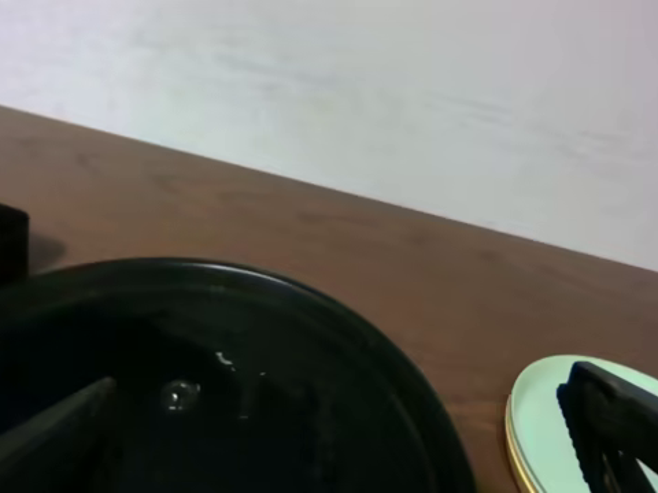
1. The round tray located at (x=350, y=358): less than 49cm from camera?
Yes
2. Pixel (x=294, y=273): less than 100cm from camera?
Yes
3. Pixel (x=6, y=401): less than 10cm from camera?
No
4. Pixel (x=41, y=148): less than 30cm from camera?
No
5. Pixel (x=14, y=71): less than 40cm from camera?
No
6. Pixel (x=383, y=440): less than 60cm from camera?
Yes
